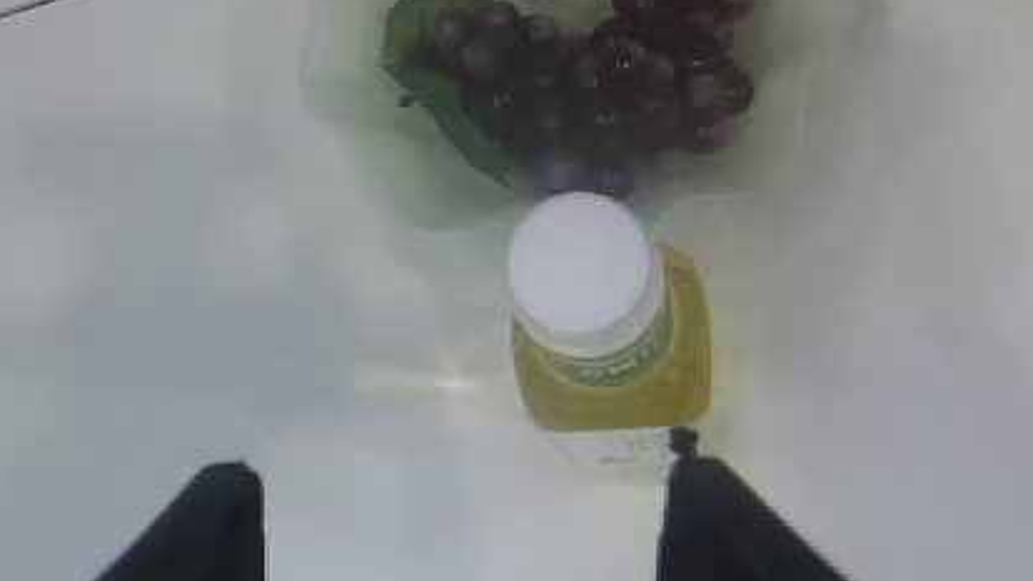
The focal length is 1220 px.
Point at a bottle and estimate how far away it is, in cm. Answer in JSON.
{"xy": [610, 305], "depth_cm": 30.5}
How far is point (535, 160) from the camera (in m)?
0.487
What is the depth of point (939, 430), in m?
0.467
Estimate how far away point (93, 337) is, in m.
0.571
